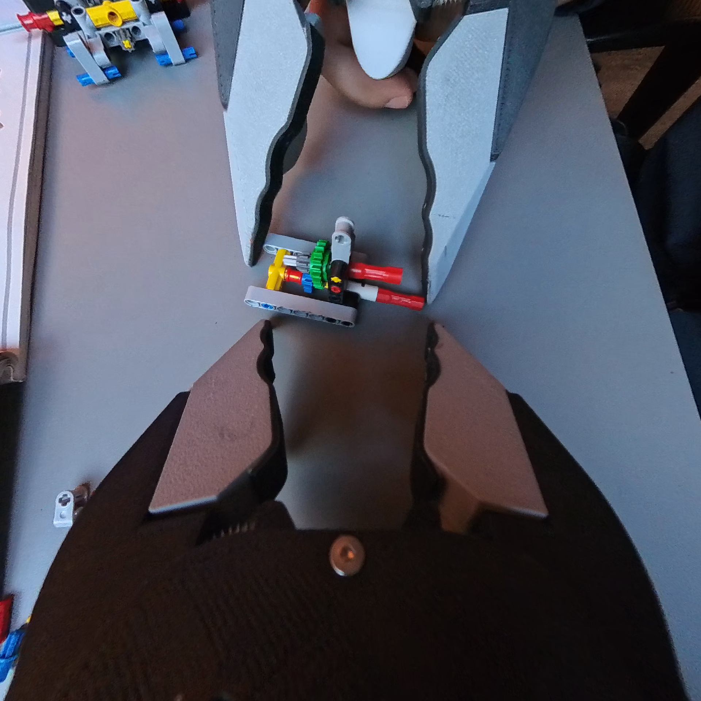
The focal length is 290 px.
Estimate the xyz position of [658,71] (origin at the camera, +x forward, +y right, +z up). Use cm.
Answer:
(31.6, 33.1, 30.0)

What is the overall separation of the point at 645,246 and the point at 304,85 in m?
0.193

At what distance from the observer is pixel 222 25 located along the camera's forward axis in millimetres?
102

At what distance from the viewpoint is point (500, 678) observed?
0.125 feet

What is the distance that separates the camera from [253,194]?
12.9 centimetres

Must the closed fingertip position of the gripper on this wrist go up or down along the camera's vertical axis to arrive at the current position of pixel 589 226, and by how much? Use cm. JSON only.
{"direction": "up", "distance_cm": 5.5}

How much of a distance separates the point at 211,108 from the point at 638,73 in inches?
65.68

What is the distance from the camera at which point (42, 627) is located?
4.5 centimetres

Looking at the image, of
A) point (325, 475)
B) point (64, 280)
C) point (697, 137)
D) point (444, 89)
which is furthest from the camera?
point (697, 137)

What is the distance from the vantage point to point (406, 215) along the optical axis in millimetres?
168

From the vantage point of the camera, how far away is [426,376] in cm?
11.1

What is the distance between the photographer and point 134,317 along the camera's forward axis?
0.153 meters

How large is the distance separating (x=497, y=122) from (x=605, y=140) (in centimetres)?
13.6

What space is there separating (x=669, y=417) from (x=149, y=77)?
0.354 m

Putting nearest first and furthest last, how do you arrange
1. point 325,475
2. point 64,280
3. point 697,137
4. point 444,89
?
point 444,89, point 325,475, point 64,280, point 697,137

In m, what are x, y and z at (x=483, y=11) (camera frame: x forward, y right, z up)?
(0.092, 0.042, 0.106)

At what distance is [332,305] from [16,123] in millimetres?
220

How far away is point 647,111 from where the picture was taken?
1.136ft

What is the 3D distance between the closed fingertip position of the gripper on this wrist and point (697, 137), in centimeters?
25.5

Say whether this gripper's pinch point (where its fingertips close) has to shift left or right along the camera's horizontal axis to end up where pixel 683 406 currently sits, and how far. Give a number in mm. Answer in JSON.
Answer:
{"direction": "right", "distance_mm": 164}

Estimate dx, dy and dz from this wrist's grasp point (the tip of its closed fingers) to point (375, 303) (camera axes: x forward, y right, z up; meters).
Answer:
(0.004, 0.014, 0.010)

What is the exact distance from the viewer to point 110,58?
191 mm

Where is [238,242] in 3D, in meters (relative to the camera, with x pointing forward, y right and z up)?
(0.163, -0.062, 0.060)

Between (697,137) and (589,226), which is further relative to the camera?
(697,137)

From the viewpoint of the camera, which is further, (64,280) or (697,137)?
(697,137)

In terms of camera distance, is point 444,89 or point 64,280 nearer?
point 444,89
